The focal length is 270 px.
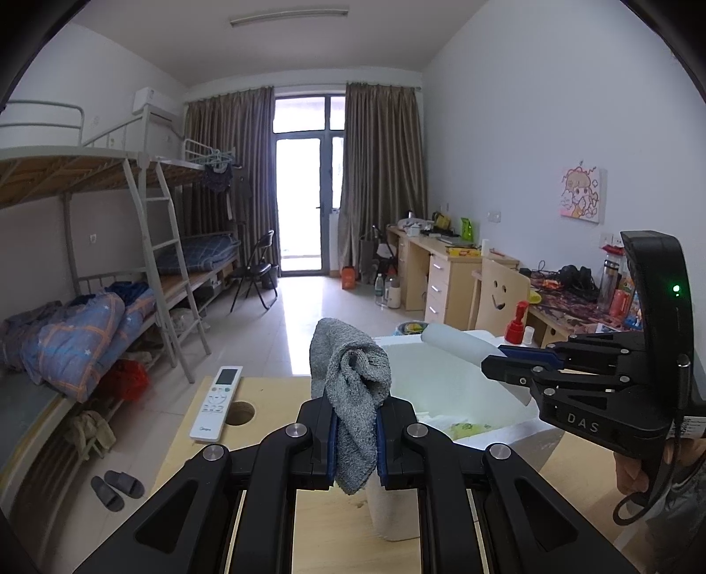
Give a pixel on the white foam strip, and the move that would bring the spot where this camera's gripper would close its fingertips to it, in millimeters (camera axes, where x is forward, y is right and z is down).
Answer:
(459, 342), offset (75, 84, -6)

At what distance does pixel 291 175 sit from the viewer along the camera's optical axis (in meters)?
3.30

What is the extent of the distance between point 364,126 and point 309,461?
3.75 meters

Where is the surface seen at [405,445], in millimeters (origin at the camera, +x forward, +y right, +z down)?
(76, 16, 43)

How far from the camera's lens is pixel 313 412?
8.9cm

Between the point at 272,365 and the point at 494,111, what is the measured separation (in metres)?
2.62

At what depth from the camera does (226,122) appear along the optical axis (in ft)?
8.86

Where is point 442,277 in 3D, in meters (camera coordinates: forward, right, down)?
(1.742, 0.583, -0.203)

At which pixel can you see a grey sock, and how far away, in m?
(353, 384), 0.091 m

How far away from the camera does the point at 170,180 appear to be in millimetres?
2180

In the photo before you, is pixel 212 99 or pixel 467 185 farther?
pixel 212 99

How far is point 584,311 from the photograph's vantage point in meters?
0.78

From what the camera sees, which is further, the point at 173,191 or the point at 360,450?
the point at 173,191

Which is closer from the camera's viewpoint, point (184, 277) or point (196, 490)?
point (196, 490)

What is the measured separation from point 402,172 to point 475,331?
3.48m

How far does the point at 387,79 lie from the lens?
2.73 metres

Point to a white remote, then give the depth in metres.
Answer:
[216,402], 0.382 metres

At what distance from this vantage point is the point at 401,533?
0.19 m

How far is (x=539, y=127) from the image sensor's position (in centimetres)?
113.6

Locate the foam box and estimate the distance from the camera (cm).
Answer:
(441, 384), 31.9 cm

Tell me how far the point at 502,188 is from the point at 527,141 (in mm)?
477
